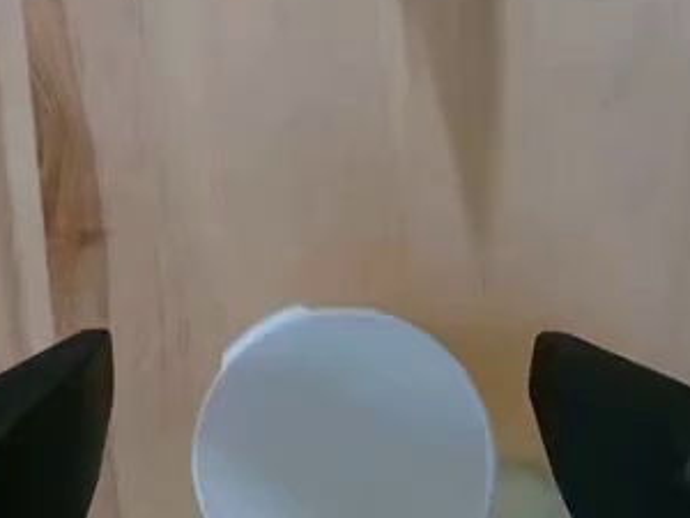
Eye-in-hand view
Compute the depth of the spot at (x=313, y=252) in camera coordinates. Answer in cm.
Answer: 20.9 cm.
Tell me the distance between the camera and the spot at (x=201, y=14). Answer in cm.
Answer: 20.8 cm.
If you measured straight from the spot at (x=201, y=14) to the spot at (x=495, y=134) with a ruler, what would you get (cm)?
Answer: 8.9 cm.
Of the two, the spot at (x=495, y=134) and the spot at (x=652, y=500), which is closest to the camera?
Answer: The spot at (x=652, y=500).
